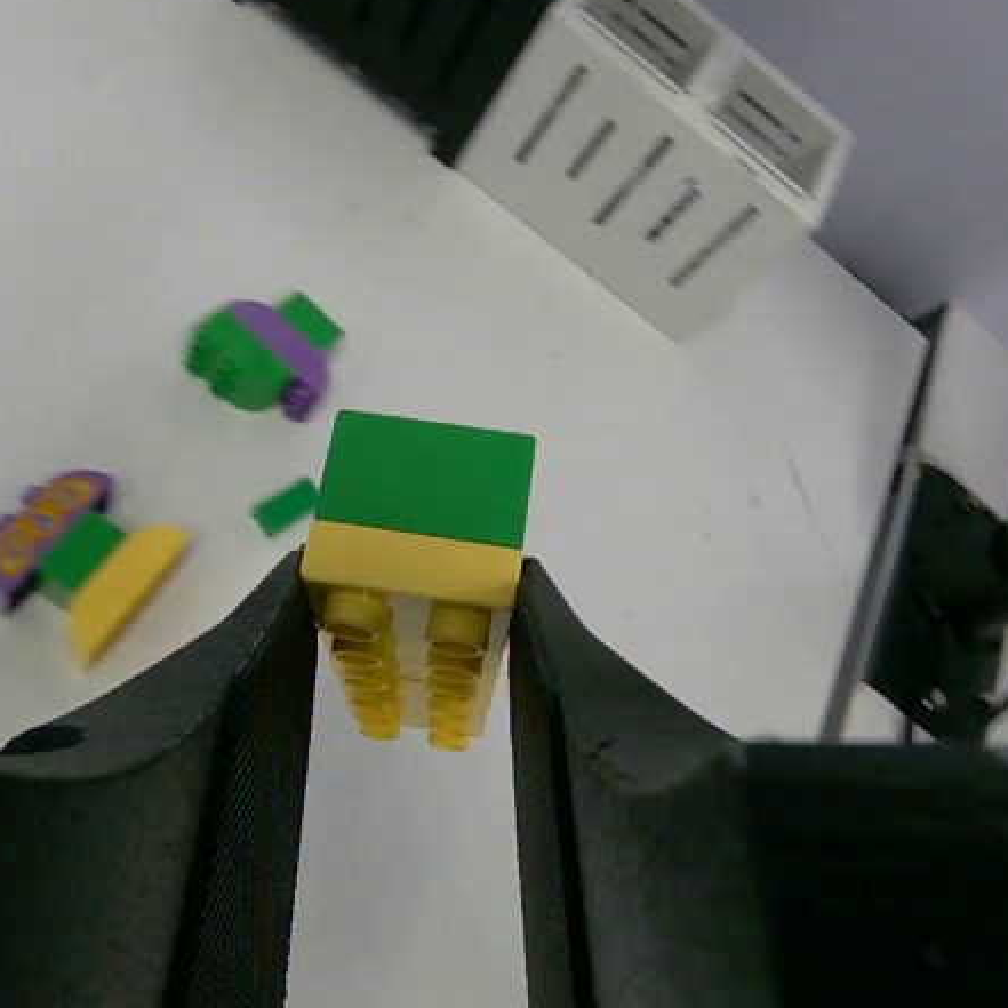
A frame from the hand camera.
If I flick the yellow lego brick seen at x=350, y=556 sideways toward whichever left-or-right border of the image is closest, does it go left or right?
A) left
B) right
A

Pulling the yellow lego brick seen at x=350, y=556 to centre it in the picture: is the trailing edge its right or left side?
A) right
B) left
B

